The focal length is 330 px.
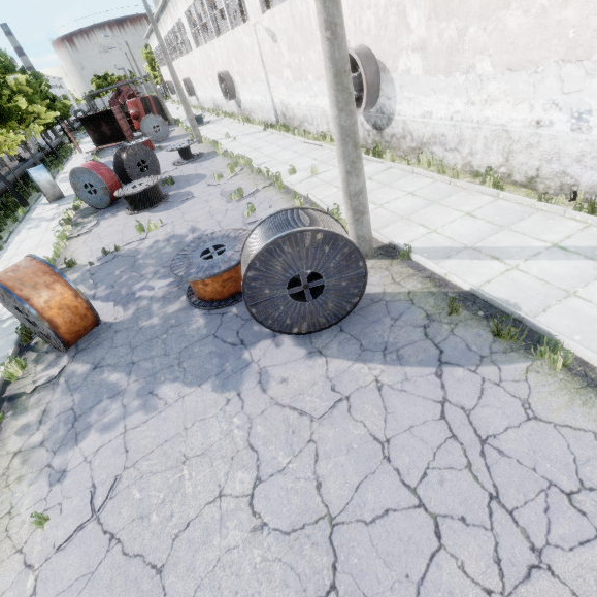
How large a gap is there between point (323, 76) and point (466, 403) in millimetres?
14096

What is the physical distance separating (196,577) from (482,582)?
2878 mm

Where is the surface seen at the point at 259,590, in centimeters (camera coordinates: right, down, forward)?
(-41, 299, 345)

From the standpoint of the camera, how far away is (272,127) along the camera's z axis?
66.9ft

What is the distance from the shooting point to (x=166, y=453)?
4.88 m

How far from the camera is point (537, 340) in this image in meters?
4.89

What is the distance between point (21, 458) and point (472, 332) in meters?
7.64

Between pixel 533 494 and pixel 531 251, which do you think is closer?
pixel 533 494

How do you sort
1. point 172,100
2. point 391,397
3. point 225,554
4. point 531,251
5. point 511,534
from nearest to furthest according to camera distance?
point 511,534 < point 225,554 < point 391,397 < point 531,251 < point 172,100

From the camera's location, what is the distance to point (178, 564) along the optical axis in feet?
12.4

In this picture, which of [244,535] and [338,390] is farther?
[338,390]

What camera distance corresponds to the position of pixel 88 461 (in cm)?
508

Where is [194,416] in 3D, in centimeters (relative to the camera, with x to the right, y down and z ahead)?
(-167, 187, 527)

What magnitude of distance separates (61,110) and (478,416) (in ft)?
186

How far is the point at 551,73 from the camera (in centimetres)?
658

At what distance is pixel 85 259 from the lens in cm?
1142

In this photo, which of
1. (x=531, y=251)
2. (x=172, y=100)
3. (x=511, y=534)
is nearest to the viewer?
(x=511, y=534)

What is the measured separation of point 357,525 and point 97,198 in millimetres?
17208

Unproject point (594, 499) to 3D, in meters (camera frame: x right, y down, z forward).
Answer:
(2.94, 1.99, 3.40)

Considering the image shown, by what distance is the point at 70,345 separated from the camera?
7.13 m

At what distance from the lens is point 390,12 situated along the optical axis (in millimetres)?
9237

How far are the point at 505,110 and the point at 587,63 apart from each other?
172cm
